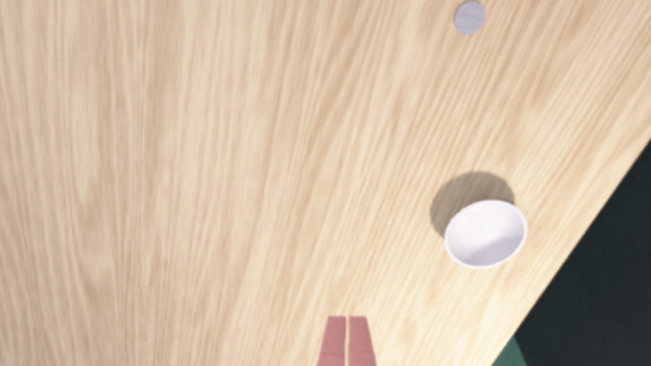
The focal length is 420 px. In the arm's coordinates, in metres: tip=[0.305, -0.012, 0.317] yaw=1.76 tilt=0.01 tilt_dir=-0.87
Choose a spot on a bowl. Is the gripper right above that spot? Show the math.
Bowl: pixel (485, 233)
Going straight down, the gripper lands at: (351, 90)
Error right in the image ~ 0.153 m
Error up in the image ~ -0.156 m
Image right, in the arm's axes = (cos(yaw), sin(yaw)) = (cos(1.76), sin(1.76)) = (-0.188, 0.982)
Image up, in the arm's axes = (-sin(yaw), cos(yaw)) = (-0.982, -0.188)
Move = error right * image right + error up * image up = 0.153 * (-0.188, 0.982) + (-0.156) * (-0.982, -0.188) = (0.124, 0.180) m
Target = tip + move = (0.305, -0.012) + (0.124, 0.180) = (0.429, 0.168) m
Length of the move = sqrt(0.124**2 + 0.180**2) = 0.219 m
Lined up (within 0.02 m)? 0.219 >= 0.02, so no
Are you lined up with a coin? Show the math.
Coin: pixel (469, 17)
Going straight down, the gripper lands at: (351, 90)
Error right in the image ~ 0.100 m
Error up in the image ~ 0.062 m
Image right, in the arm's axes = (cos(yaw), sin(yaw)) = (cos(1.76), sin(1.76)) = (-0.188, 0.982)
Image up, in the arm's axes = (-sin(yaw), cos(yaw)) = (-0.982, -0.188)
Move = error right * image right + error up * image up = 0.100 * (-0.188, 0.982) + 0.062 * (-0.982, -0.188) = (-0.080, 0.087) m
Target = tip + move = (0.305, -0.012) + (-0.080, 0.087) = (0.225, 0.075) m
Length of the move = sqrt((-0.080)**2 + 0.087**2) = 0.118 m
Lined up (within 0.02 m)? 0.118 >= 0.02, so no
